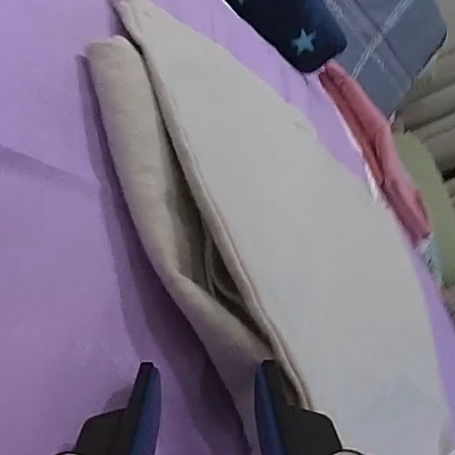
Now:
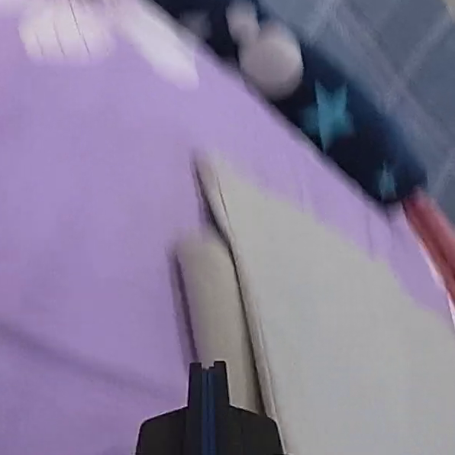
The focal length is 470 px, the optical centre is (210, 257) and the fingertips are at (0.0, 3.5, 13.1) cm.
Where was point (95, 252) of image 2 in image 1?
out of view
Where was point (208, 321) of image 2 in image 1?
[123, 123]
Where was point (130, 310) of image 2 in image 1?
[36, 103]
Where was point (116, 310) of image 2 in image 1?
[20, 101]
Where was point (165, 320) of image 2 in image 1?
[74, 116]
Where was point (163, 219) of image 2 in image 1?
[74, 29]
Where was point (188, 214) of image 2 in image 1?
[100, 28]
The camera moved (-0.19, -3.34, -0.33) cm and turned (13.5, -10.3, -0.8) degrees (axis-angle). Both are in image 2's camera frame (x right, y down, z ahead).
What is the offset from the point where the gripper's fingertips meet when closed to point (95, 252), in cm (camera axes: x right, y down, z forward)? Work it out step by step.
Same point in image 1: out of view, so can't triangulate
Depth ≈ 16.0 cm
Right of the camera = (x − centre x) × depth / focal length = (95 − 210) × 16.0 / 470 = -3.9 cm
Down from the camera = (y − centre y) × depth / focal length = (252 − 257) × 16.0 / 470 = -0.2 cm
From the fingertips = (right, down, depth) − fingertips = (-3.9, -0.2, 16.0) − (0.0, 3.5, 13.1) = (-3.9, -3.7, 2.9) cm
Between the fingers? no
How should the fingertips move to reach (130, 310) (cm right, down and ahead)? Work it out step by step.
Same point in image 1: (36, 103)
Lens distortion: too large to triangulate
Depth ≈ 15.7 cm
Right of the camera = (x − centre x) × depth / focal length = (130 − 210) × 15.7 / 470 = -2.7 cm
Down from the camera = (y − centre y) × depth / focal length = (310 − 257) × 15.7 / 470 = 1.8 cm
From the fingertips = (right, down, depth) − fingertips = (-2.7, 1.8, 15.7) − (0.0, 3.5, 13.1) = (-2.7, -1.7, 2.6) cm
Between the fingers? no
